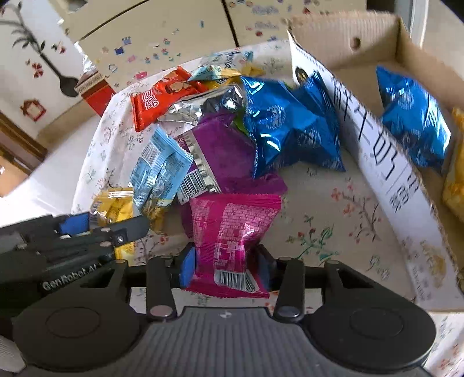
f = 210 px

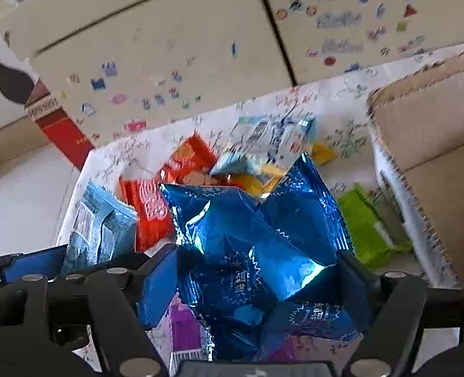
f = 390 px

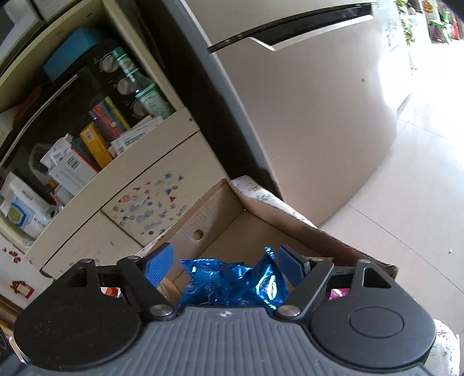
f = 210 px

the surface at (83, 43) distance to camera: 284 mm.
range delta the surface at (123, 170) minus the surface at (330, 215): -210 mm.
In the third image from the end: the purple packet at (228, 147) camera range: 181 mm.
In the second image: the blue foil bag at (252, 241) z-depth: 127 mm.
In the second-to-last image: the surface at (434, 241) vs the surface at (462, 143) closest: The surface at (434, 241).
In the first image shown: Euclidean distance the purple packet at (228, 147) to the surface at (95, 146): 245 mm.
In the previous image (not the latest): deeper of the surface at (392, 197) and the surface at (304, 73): The surface at (304, 73).
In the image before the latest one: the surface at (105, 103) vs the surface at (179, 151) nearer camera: The surface at (179, 151).
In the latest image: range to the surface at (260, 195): 422 mm.
